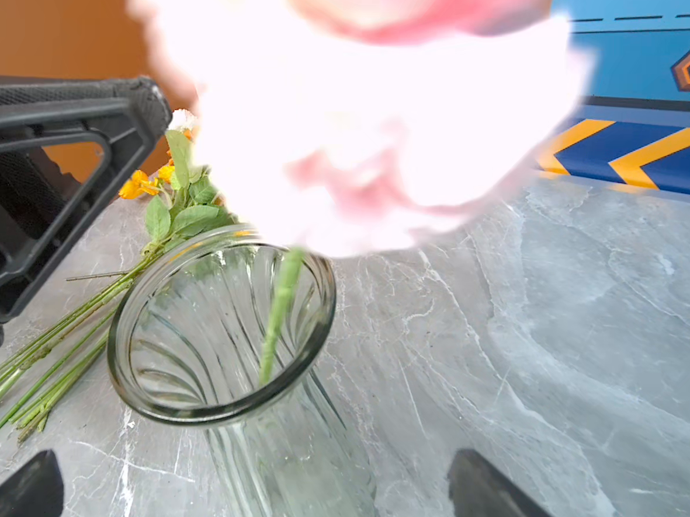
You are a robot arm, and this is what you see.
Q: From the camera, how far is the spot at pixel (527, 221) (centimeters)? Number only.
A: 50.7
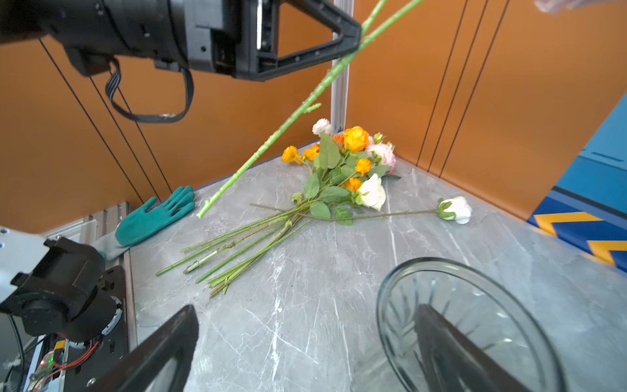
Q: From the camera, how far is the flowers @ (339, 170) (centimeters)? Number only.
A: 53.8
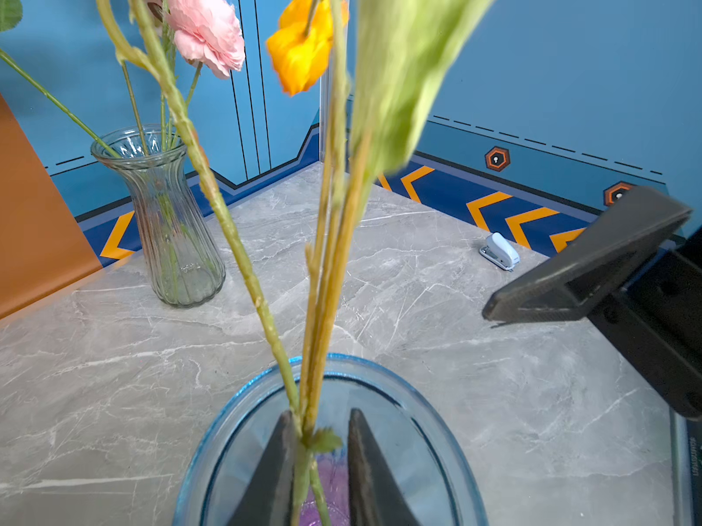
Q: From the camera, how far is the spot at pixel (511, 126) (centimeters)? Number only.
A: 57.2
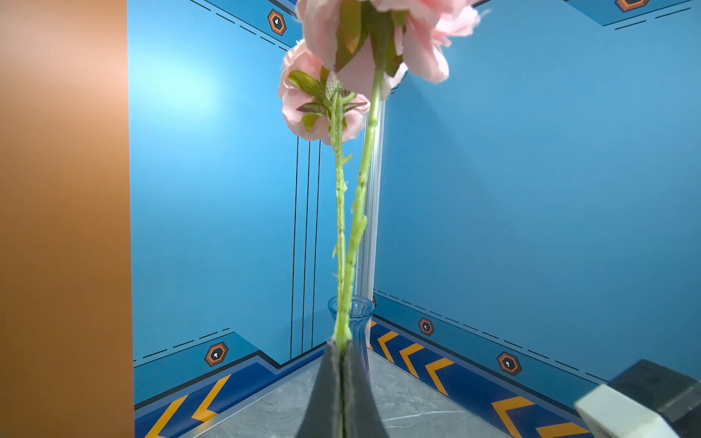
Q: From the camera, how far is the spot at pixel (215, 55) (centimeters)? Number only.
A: 46.6
